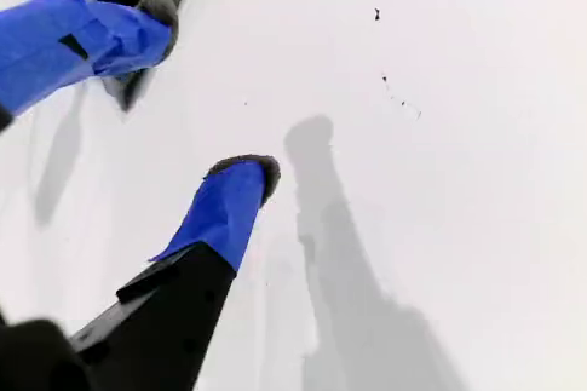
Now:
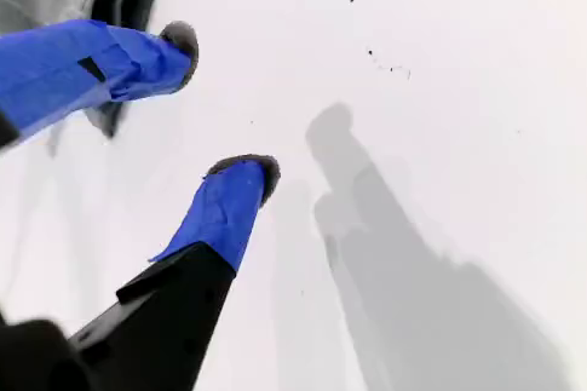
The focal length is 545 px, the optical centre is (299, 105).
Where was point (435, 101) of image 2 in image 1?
[439, 148]
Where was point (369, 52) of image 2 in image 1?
[383, 79]
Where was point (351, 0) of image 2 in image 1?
[376, 18]
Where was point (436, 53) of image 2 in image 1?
[451, 103]
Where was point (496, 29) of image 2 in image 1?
[518, 100]
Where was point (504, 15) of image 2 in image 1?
[529, 88]
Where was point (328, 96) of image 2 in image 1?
[331, 106]
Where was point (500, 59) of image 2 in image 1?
[515, 131]
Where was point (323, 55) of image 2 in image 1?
[334, 63]
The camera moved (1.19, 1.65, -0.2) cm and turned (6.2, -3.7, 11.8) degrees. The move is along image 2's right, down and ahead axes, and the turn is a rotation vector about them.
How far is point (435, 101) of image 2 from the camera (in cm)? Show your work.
Same point in image 1: (439, 148)
Lens distortion: small
Corrected for the turn = (439, 148) rotated by (-6.2, 3.7, -11.8) degrees = (491, 175)
Parallax in y = 175 - 101 = 74 px
Pixels from centre = 175 - 105 = 70 px
Depth = (focal length * move down - pixels from centre * move ahead) / parallax = (545 * 1.65 - 70 * (-0.2)) / 74 = (899.25 - (-14)) / 74 = 913.25 / 74 = 12.3 cm
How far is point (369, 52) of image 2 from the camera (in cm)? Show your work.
Same point in image 1: (383, 79)
Lens distortion: small
Corrected for the turn = (383, 79) rotated by (-6.2, 3.7, -11.8) degrees = (418, 117)
Parallax in y = 117 - 52 = 65 px
Pixels from centre = 117 - 105 = 12 px
Depth = (focal length * move down - pixels from centre * move ahead) / parallax = (545 * 1.65 - 12 * (-0.2)) / 65 = (899.25 - (-2.4)) / 65 = 901.65 / 65 = 13.9 cm
